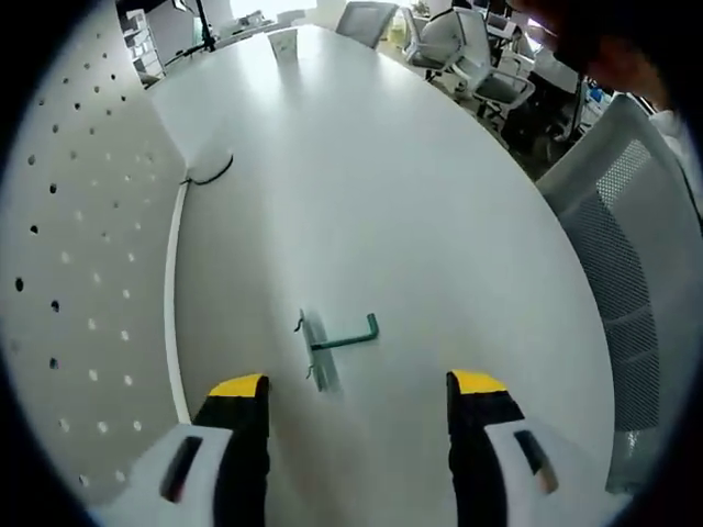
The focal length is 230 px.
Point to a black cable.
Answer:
(210, 180)

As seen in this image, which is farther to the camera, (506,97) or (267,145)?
(506,97)

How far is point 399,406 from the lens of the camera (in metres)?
0.112

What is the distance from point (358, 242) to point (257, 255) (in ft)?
0.231

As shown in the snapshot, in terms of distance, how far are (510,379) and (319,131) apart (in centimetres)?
27.2

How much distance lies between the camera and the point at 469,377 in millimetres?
94

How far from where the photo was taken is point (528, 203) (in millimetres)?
172

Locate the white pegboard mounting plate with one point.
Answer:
(77, 264)

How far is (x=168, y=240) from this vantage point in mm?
146

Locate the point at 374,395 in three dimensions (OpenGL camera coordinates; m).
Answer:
(0.010, -0.071, -0.115)

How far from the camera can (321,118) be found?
0.220 m

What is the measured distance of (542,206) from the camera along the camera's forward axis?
17.1 cm

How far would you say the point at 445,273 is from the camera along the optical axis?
0.473 ft

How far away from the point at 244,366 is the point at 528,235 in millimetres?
236

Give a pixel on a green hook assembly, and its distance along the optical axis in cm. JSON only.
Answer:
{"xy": [335, 345], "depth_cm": 12.6}

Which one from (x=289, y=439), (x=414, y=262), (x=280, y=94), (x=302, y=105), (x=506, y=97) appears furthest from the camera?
(x=506, y=97)

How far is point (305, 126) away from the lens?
8.39 inches

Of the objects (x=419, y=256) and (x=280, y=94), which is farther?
(x=280, y=94)

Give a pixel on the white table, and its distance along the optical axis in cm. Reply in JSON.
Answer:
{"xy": [385, 198], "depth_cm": 16.9}

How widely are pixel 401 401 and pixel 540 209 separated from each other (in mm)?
215

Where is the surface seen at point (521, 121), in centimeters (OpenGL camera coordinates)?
(116.3, 103.2, -106.2)
